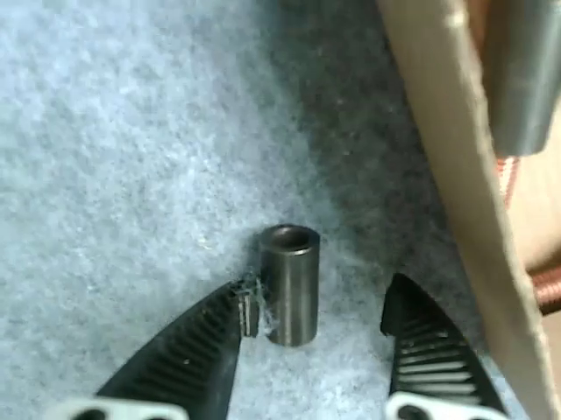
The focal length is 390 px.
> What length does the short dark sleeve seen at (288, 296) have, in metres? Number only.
0.036
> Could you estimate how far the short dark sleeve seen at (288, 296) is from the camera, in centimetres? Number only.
11.0
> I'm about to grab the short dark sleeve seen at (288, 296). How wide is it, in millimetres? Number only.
16
